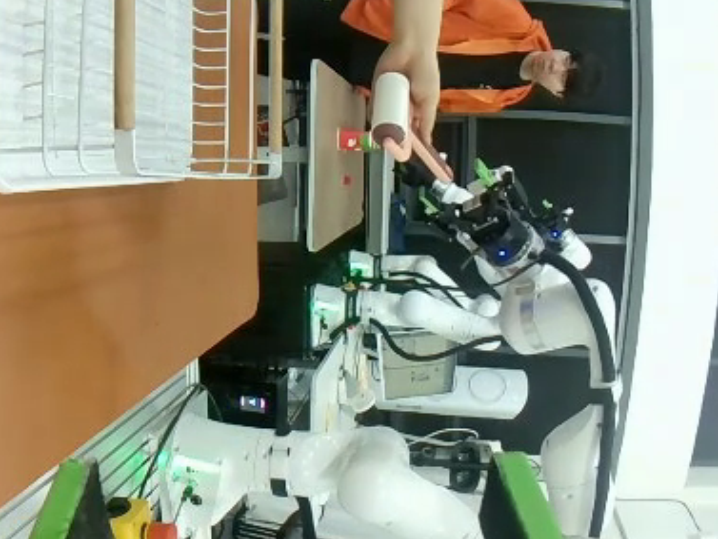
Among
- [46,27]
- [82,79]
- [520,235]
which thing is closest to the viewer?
[46,27]

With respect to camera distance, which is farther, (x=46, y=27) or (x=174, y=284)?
(x=174, y=284)

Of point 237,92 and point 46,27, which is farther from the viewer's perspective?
point 237,92

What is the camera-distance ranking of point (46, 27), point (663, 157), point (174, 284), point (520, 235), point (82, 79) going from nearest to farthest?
point (46, 27) → point (82, 79) → point (174, 284) → point (520, 235) → point (663, 157)

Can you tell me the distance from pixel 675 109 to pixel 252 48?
2709mm

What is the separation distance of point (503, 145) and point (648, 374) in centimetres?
139.2

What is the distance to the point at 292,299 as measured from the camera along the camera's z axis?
2.23m

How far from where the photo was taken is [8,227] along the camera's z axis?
19.43 inches

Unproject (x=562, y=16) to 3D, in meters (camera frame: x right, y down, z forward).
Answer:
(1.031, -1.250, 3.187)

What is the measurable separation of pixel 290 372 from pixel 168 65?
4.933 feet

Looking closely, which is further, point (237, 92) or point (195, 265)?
point (237, 92)

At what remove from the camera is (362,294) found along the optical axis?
253.2 cm

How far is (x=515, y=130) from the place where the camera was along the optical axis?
3.34 m

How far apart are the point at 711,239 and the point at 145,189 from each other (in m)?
3.20

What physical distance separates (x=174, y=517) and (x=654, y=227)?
2.91 m

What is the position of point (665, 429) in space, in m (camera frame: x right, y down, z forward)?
(1.664, 0.842, 3.410)

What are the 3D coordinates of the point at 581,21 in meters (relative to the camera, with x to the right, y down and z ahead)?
(1.129, -1.225, 3.184)

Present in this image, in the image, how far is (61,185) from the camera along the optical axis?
54.6 centimetres

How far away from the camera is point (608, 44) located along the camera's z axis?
3187 millimetres

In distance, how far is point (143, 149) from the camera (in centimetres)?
72.9

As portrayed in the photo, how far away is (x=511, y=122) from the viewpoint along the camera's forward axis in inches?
131.22

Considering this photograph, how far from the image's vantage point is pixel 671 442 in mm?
3420

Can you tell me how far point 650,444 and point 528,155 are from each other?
1.67 meters
